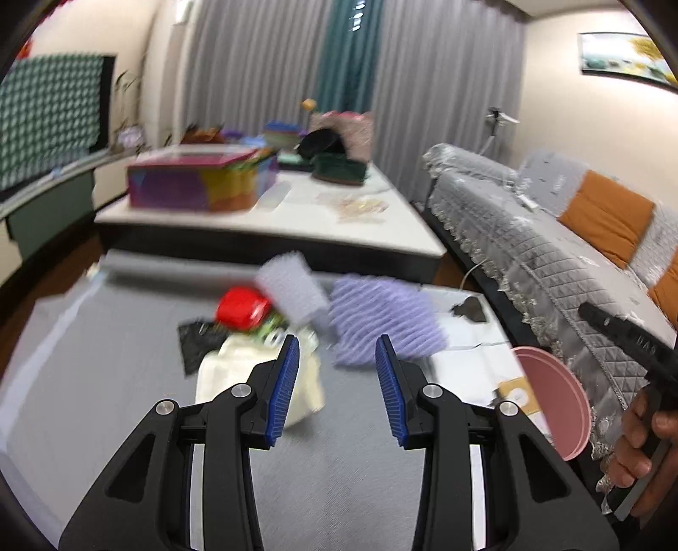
**Does the cream packet at (220, 377) lie farther from the camera than the spot at (289, 110)?
1. No
2. Yes**
1. No

**The spot at (540, 165) is it farther from camera than the spot at (373, 70)?
1. No
2. Yes**
1. No

**What's the depth to the spot at (381, 161)?
1. 2012 millimeters
2. 4411 millimeters**
1. 2012 millimeters

**Checking: how far is the spot at (197, 306) from my camera right now?
1. 835 millimeters
2. 518 millimeters
3. 199 millimeters
4. 321 millimeters**
4. 321 millimeters

**Compute the depth of the spot at (232, 142) in camera coordinates.
1. 1646 millimeters
2. 481 millimeters
3. 1093 millimeters
4. 725 millimeters**
4. 725 millimeters

**Estimate how far from the lens the spot at (388, 331) is.
1. 426 millimeters
2. 280 millimeters
3. 183 millimeters**
2. 280 millimeters

